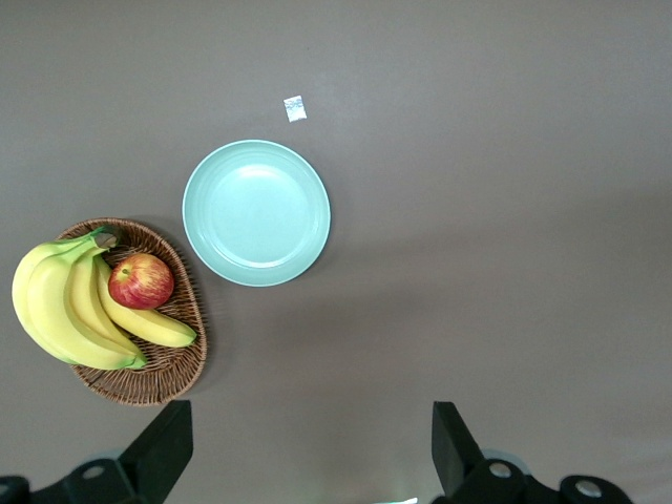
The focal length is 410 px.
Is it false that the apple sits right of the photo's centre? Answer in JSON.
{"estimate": "yes"}
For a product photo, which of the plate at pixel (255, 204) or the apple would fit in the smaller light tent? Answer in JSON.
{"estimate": "the apple"}
